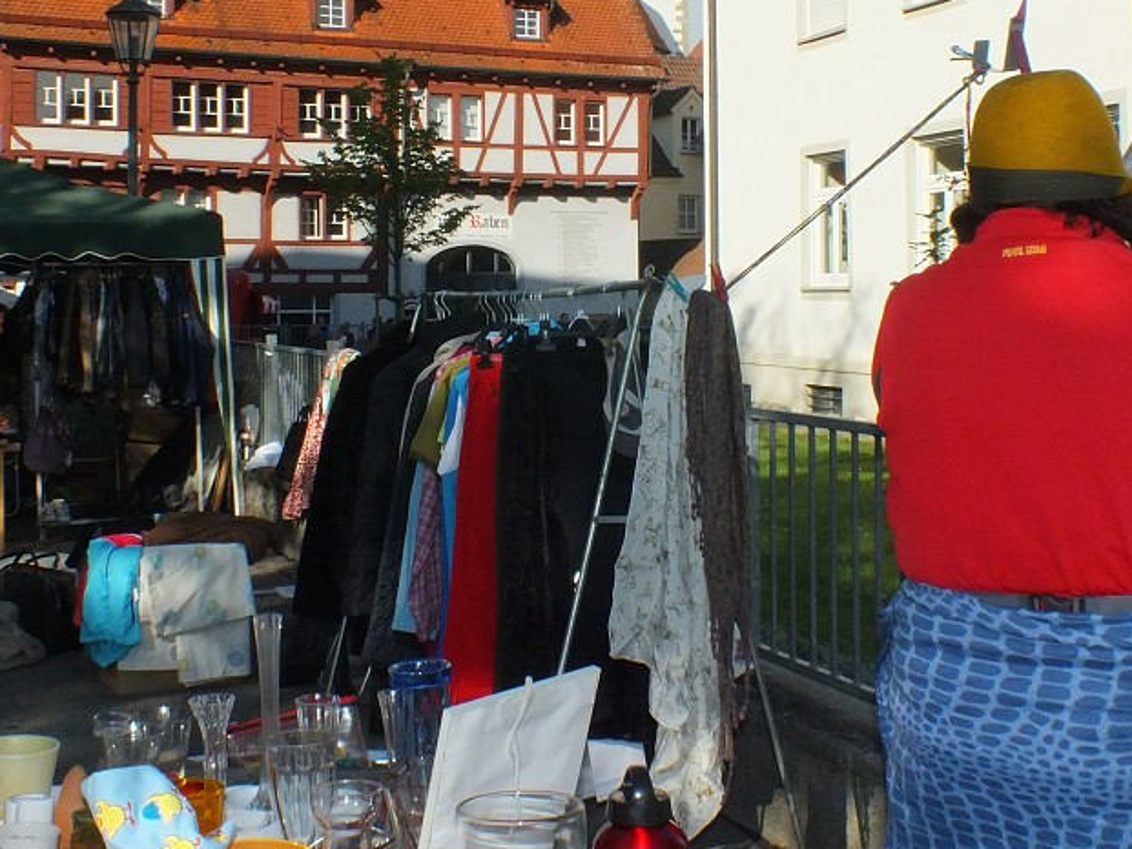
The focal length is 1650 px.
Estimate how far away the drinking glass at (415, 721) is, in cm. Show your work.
Edges: (425, 657), (417, 785)
Actual span ≈ 25.3 cm
Apparent span = √((425 − 417)² + (785 − 657)²) = 128 px
Depth = focal length × actual span / apparent span = 1650 × 25.3 / 128 = 326.1 cm
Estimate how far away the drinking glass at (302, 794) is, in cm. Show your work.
Edges: (298, 730), (307, 845)
Actual span ≈ 20.7 cm
Apparent span = √((307 − 298)² + (845 − 730)²) = 115 px
Depth = focal length × actual span / apparent span = 1650 × 20.7 / 115 = 297.0 cm
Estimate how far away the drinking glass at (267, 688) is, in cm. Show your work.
Edges: (267, 612), (267, 748)
Actual span ≈ 30.3 cm
Apparent span = 748 − 612 = 136 px
Depth = focal length × actual span / apparent span = 1650 × 30.3 / 136 = 367.6 cm
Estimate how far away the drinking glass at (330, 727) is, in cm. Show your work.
Edges: (339, 695), (339, 770)
Actual span ≈ 14.5 cm
Apparent span = 770 − 695 = 75 px
Depth = focal length × actual span / apparent span = 1650 × 14.5 / 75 = 319.0 cm
